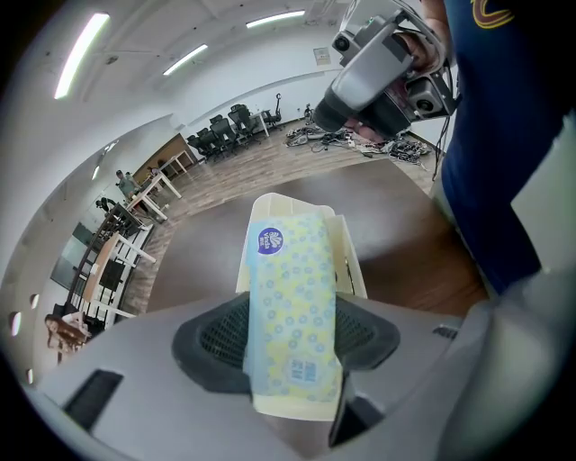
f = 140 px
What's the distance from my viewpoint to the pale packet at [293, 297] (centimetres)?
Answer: 8
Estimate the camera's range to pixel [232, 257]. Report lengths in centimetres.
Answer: 29
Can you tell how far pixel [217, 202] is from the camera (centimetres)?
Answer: 197
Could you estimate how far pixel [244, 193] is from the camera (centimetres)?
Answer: 189
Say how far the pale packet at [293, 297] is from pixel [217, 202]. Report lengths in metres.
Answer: 2.24
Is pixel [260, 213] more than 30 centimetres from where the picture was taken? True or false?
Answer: False.
